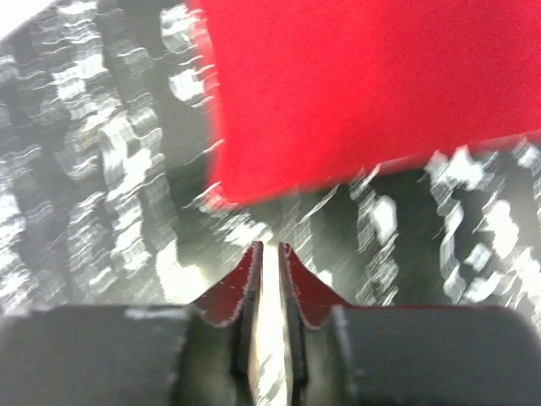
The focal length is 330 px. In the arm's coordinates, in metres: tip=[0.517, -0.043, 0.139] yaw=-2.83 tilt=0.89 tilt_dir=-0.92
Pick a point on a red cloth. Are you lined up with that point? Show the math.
Red cloth: at (336, 88)
Spot straight below the gripper: (330, 224)
Error right in the picture ≈ 0.011 m
Error up in the picture ≈ 0.096 m
Picture right, in the arm's axes = (cos(yaw), sin(yaw)) = (cos(-2.83), sin(-2.83)) = (-0.952, -0.307)
Picture up, in the arm's axes = (-sin(yaw), cos(yaw)) = (0.307, -0.952)
Move = error right · picture right + error up · picture up = 0.011 · (-0.952, -0.307) + 0.096 · (0.307, -0.952) = (0.019, -0.095) m
New position = tip + move = (0.517, -0.043) + (0.019, -0.095) = (0.536, -0.138) m
Distance to move = √(0.019² + (-0.095)²) = 0.097 m
Lined up (within 0.02 m)? 0.097 ≥ 0.02, so no
